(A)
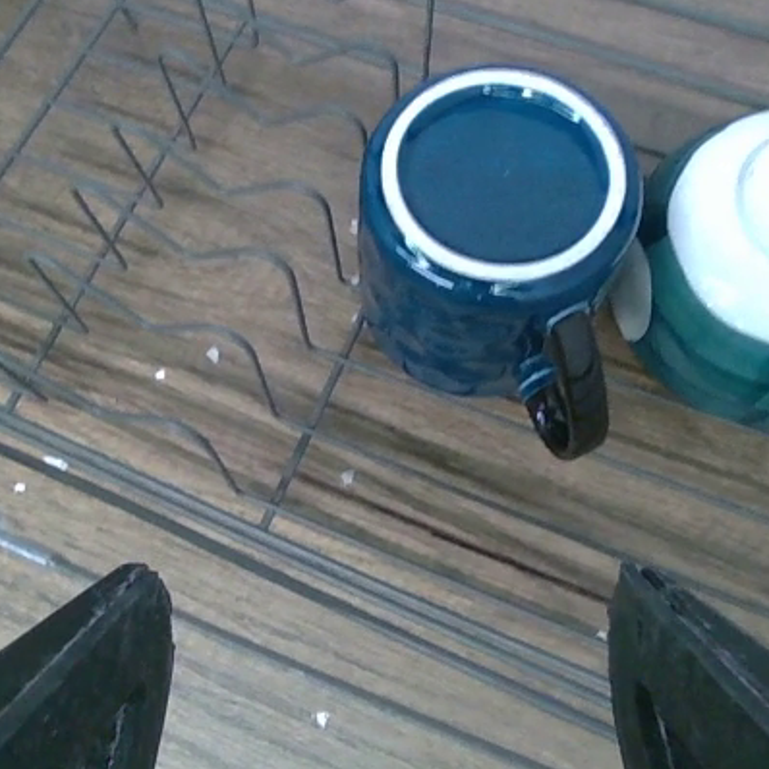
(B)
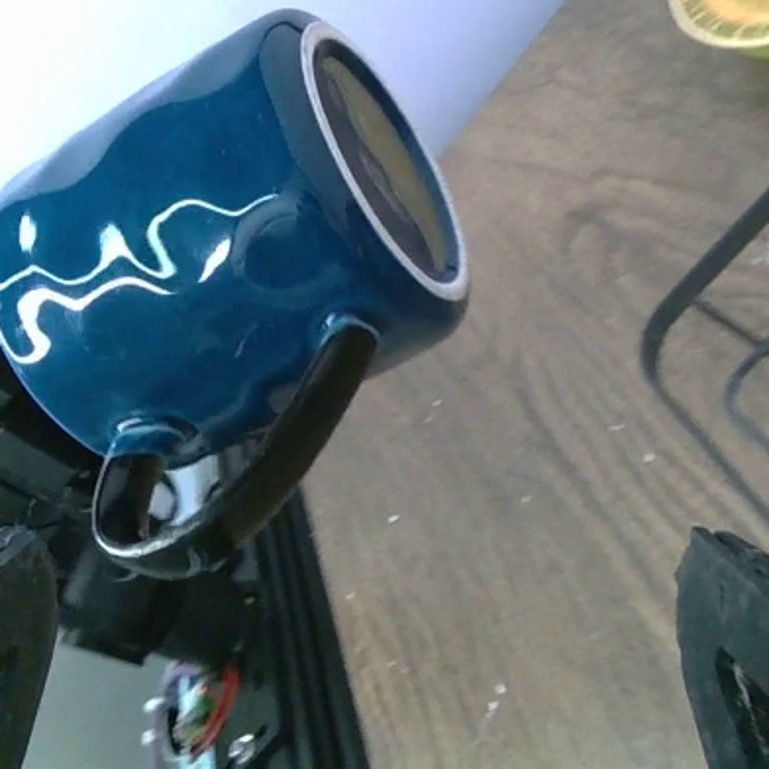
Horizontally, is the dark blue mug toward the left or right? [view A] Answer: right
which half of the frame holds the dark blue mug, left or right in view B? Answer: left
